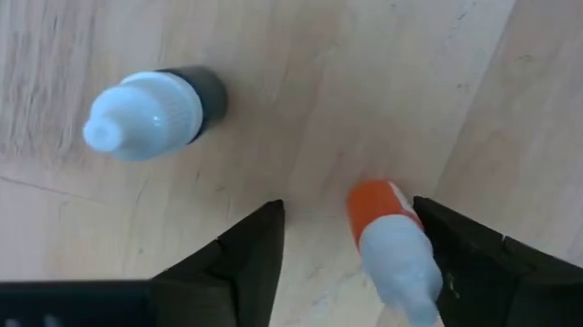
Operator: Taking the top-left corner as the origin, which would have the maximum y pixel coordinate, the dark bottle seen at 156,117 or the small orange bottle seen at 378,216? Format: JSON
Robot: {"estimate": "the small orange bottle"}
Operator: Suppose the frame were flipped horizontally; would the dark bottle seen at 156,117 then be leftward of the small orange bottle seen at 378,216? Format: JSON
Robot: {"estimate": "no"}
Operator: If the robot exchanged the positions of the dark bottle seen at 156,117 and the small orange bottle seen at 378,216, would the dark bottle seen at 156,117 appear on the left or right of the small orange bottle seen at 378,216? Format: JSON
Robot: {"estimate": "right"}
